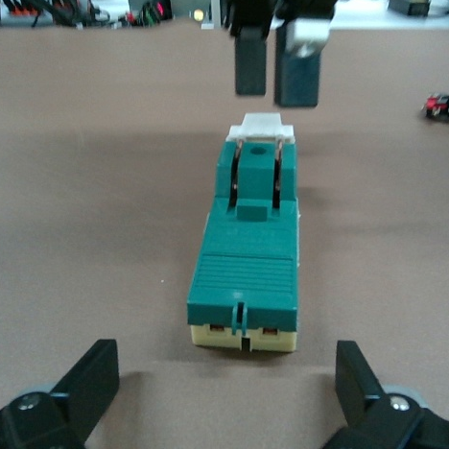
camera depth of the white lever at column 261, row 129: 21.7 centimetres
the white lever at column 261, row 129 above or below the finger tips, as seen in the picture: above
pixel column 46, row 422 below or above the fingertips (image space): below
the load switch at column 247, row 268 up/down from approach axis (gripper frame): up by 4.4 centimetres
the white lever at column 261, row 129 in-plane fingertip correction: right by 1.6 centimetres / up by 11.2 centimetres
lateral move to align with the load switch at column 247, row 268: right by 0.8 centimetres
